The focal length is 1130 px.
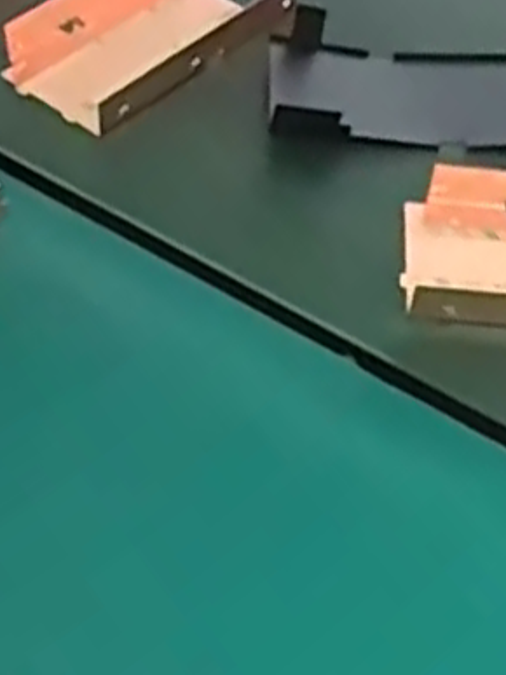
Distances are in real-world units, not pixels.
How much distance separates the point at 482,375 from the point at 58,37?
0.313 metres

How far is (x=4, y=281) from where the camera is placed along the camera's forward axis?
20.90 inches

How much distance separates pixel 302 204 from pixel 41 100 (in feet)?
0.503

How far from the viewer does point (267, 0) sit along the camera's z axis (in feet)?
2.132

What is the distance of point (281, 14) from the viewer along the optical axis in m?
0.652

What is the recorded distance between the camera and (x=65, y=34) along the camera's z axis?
656mm

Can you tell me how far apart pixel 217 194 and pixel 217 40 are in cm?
10.2

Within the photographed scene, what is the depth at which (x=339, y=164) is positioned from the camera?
23.95 inches

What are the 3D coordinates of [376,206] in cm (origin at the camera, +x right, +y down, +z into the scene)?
(6.8, -7.2, 62.0)

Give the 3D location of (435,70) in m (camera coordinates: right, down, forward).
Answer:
(0.106, -0.156, 0.653)

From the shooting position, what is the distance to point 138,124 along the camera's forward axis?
0.643 m

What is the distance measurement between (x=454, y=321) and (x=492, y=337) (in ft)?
0.069

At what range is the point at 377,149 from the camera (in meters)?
0.606

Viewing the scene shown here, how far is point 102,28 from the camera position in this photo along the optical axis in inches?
26.54

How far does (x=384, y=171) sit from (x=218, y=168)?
0.119 metres

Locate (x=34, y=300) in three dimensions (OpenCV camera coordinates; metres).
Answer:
(-0.103, -0.017, 0.532)

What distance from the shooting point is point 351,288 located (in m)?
0.636
